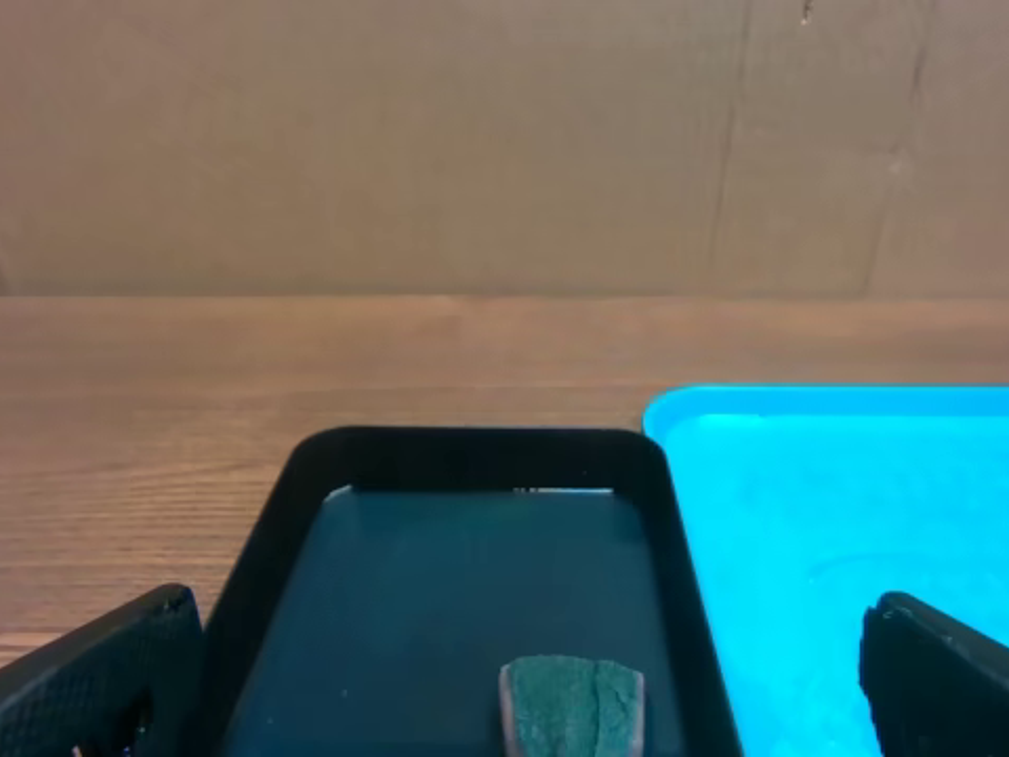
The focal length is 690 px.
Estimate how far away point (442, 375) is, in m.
0.491
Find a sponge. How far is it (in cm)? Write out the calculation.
Location: (570, 701)
Edges: (501, 706), (642, 706)
Apparent size = 642 - 501 = 141 px
Actual size ≈ 4.9 cm
Distance = focal length * actual size / apparent size = 690 * 4.9 / 141 = 24.0 cm
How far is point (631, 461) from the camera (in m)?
0.358
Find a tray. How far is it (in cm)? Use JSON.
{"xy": [997, 501], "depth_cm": 37.1}
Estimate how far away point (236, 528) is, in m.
0.352
